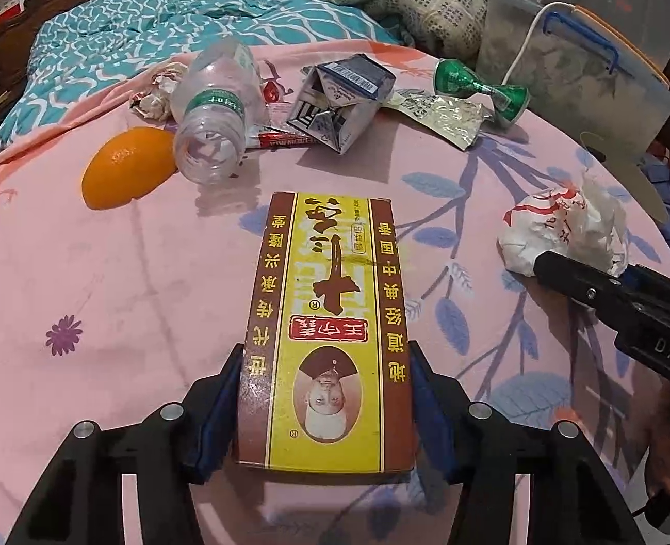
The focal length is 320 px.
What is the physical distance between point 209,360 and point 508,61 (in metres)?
0.697

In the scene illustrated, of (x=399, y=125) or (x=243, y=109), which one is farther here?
(x=399, y=125)

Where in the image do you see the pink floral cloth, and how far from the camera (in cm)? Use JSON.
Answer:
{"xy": [78, 289], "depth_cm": 13.4}

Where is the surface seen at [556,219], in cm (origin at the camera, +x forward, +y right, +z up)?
(14.1, 12.2, 2.9)

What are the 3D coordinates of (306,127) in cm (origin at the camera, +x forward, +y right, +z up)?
(18.6, -1.8, 9.2)

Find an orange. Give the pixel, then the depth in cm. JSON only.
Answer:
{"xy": [129, 168], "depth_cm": 17.2}

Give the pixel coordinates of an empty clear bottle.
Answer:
(214,109)

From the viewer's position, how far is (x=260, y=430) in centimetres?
8.8

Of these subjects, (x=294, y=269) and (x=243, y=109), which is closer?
(x=294, y=269)

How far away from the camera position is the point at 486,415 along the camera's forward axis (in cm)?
7.4

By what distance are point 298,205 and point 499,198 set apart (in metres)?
0.156

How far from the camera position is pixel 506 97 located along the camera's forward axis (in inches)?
9.70

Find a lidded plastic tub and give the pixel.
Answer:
(578, 67)

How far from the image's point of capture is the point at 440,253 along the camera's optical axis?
0.560 feet

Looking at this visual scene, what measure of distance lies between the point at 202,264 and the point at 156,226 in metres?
0.046

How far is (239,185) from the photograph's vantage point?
0.628 ft

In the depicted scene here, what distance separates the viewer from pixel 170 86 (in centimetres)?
23.2

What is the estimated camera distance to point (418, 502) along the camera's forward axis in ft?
0.318

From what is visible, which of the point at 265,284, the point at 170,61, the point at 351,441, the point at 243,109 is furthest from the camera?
the point at 170,61

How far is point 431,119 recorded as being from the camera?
25.6 cm

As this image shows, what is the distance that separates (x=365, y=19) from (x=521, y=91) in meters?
0.533
